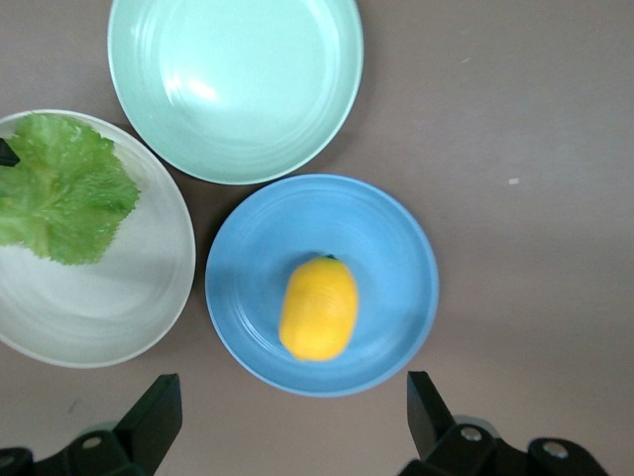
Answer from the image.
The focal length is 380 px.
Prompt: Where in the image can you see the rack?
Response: Not in frame

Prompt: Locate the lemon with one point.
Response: (320,307)

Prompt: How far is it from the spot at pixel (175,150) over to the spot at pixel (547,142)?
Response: 30.7 cm

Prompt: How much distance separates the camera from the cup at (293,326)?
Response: Not in this picture

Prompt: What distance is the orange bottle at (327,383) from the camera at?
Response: Not in this picture

